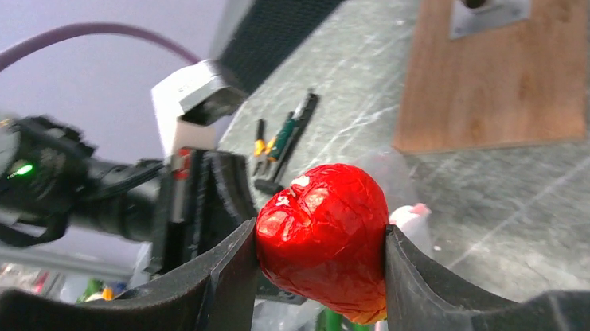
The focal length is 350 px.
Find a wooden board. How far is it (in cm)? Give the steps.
Pixel: (498, 81)
Endpoints: (407, 74), (587, 74)
Size in pixels = 587 - 407 = 180 px
Real size ≈ 22.4 cm
Depth = focal length * real size / size in pixels = 350 * 22.4 / 180 = 43.6 cm
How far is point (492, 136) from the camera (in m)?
0.397
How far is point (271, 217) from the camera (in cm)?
13.0
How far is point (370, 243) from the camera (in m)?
0.130
